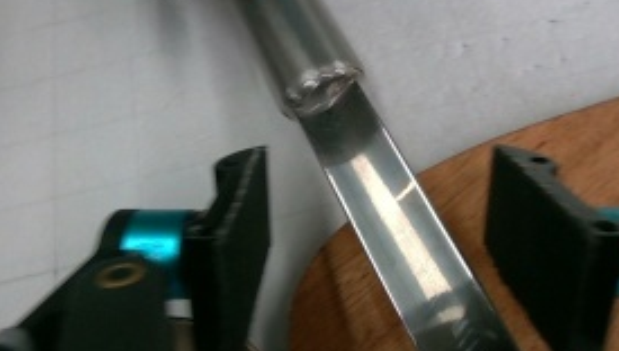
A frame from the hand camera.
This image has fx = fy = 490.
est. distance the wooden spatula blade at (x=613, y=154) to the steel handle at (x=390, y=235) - 0.063 m
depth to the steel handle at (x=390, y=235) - 0.089 m
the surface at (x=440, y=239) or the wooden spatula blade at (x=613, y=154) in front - The surface at (x=440, y=239)
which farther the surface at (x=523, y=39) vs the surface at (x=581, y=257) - The surface at (x=523, y=39)
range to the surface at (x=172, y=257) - 0.068 m
